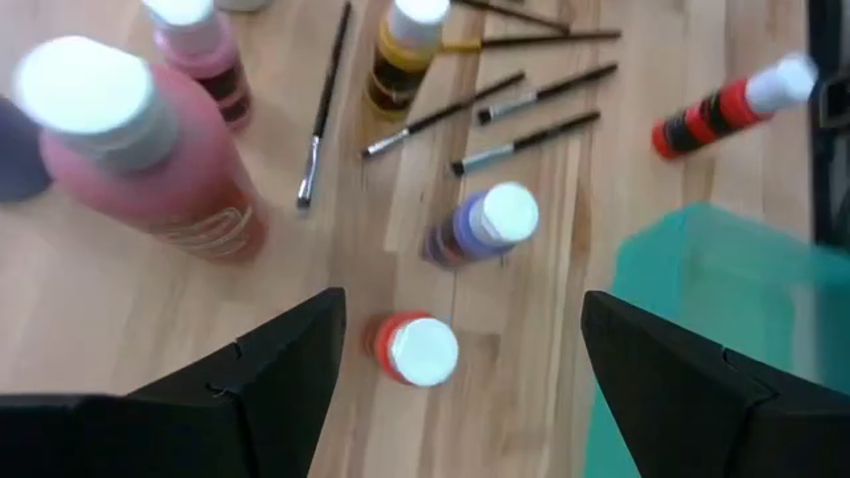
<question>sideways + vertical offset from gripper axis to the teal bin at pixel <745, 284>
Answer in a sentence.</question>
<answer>The alignment correction needed for the teal bin at pixel <745, 284> in the gripper's own frame is 247 mm to the right and 95 mm down.</answer>
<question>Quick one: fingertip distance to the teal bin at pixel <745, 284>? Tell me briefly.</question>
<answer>Around 342 mm, I'd say.</answer>
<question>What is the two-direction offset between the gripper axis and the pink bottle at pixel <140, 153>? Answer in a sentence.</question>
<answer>The offset is 87 mm to the left and 39 mm up.</answer>
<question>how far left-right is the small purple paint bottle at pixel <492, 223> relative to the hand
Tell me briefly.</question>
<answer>Best guess: 18 mm to the right.</answer>
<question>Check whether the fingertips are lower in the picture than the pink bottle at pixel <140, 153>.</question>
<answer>Yes.</answer>
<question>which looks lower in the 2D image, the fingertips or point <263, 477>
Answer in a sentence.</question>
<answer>Point <263, 477> is lower in the 2D image.</answer>
